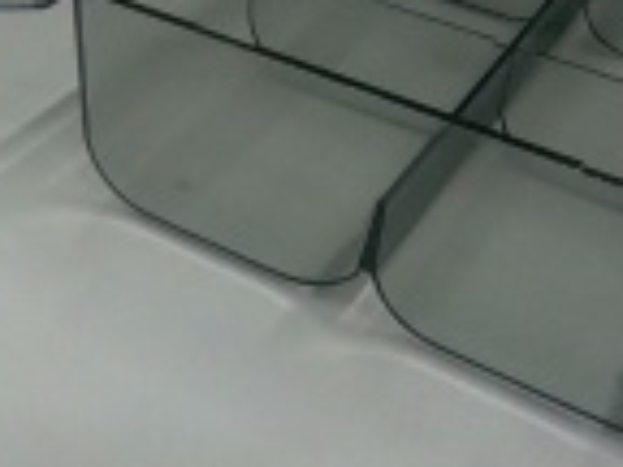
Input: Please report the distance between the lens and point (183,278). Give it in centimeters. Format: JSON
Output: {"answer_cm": 17.4}
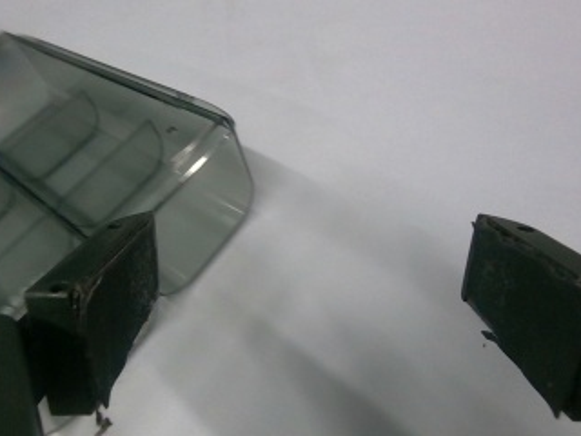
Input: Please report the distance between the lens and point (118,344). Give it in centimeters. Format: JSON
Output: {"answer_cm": 7.4}
